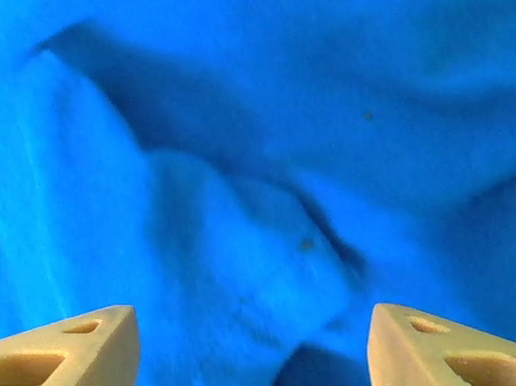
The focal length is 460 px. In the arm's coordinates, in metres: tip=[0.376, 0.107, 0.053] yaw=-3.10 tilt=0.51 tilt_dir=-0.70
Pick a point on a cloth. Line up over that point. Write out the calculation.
Cloth: at (260, 115)
Where the gripper would land: (296, 277)
Offset right in the image ≈ -0.011 m
Offset up in the image ≈ 0.043 m
Image right, in the arm's axes = (cos(yaw), sin(yaw)) = (cos(-3.10), sin(-3.10)) = (-0.999, -0.042)
Image up, in the arm's axes = (-sin(yaw), cos(yaw)) = (0.042, -0.999)
Move = offset right × image right + offset up × image up = -0.011 × (-0.999, -0.042) + 0.043 × (0.042, -0.999) = (0.013, -0.042) m
Target = tip + move = (0.376, 0.107) + (0.013, -0.042) = (0.389, 0.065) m
Distance to move = √(0.013² + (-0.042)²) = 0.044 m
Lined up to begin with (within 0.02 m)? 0.044 ≥ 0.02, so no
